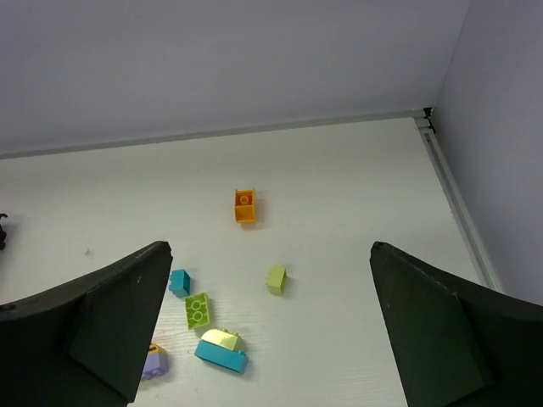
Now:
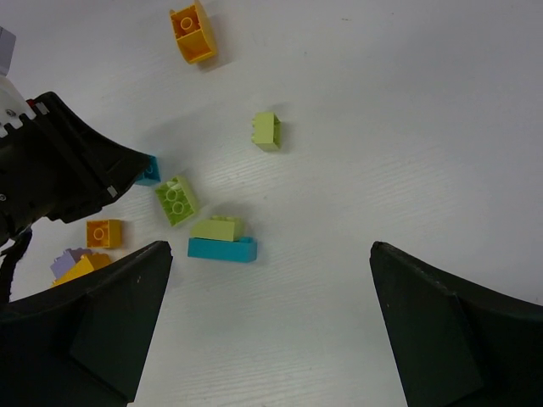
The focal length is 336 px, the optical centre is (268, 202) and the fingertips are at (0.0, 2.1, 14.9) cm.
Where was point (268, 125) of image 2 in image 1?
[280, 275]
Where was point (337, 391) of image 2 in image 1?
out of view
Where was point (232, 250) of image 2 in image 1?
[228, 358]
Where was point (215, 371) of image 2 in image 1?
out of view
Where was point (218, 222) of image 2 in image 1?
[224, 333]
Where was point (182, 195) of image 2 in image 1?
[204, 307]
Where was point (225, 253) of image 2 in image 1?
[222, 359]
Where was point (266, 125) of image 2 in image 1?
[279, 274]
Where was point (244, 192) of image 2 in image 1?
[248, 318]
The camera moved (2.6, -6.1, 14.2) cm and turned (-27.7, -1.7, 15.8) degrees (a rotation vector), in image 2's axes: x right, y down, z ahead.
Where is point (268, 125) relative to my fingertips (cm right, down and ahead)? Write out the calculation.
In image 1: (280, 275)
Lens distortion: small
Without the rotation = (280, 275) rotated by (27.7, 1.7, -15.8) degrees = (287, 104)
Disparity in y = 104 - 125 = -21 px
Pixels from centre = 104 - 202 = -98 px
Depth = (focal length * move down - pixels from centre * move ahead) / disparity = (336 * (-6.1) - (-98) * 14.2) / (-21) = (-2049.6 - (-1391.6)) / (-21) = -658 / (-21) = 31.3 cm
Right of the camera = (x - centre x) * depth / focal length = (268 - 268) * 31.3 / 336 = 0.0 cm
Down from the camera = (y - centre y) * depth / focal length = (125 - 202) * 31.3 / 336 = -7.2 cm
From the fingertips = (right, down, depth) - fingertips = (0.0, -7.2, 31.3) - (0.0, 2.1, 14.9) = (0.0, -9.3, 16.4) cm
Between the fingers? no
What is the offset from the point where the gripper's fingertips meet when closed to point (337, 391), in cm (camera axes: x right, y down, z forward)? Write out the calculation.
In image 1: out of view, so can't triangulate
Depth by eye ~ 31.8 cm
Right of the camera ~ 6.6 cm
Down from the camera ~ 18.2 cm
From the fingertips = (right, down, depth) - fingertips = (6.6, 18.2, 31.8) - (0.0, 2.1, 14.9) = (6.6, 16.1, 16.9) cm
Between the fingers? no
